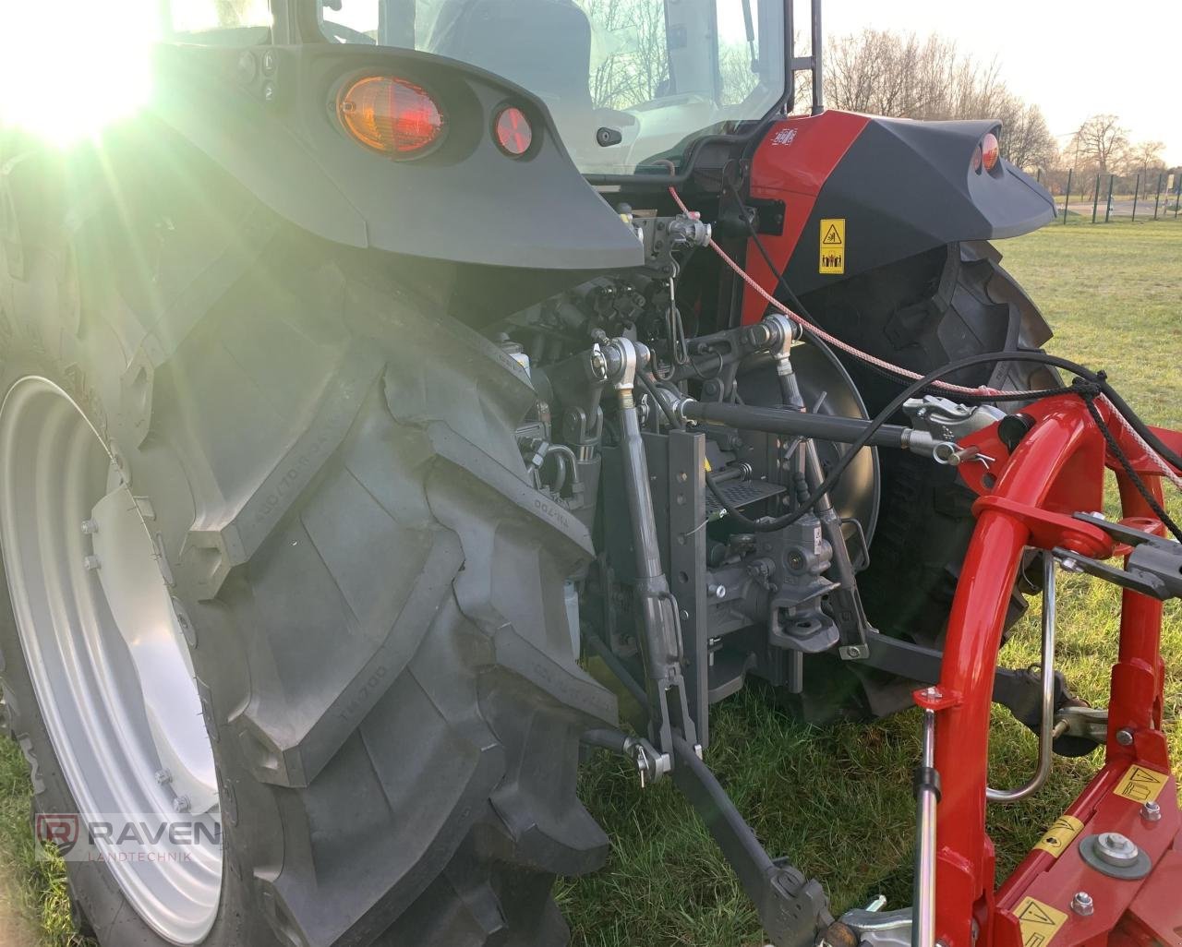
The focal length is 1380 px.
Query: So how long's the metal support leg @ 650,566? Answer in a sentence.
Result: The actual length of the metal support leg @ 650,566 is close to 0.70 meters.
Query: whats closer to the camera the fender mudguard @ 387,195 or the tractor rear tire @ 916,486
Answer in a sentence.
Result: Between the fender mudguard @ 387,195 and the tractor rear tire @ 916,486, the one closer to the camera is the fender mudguard.
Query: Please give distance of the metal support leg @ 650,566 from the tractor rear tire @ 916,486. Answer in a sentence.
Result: The estimated distance from the tractor rear tire @ 916,486 to the metal support leg @ 650,566 is 0.78 meters.
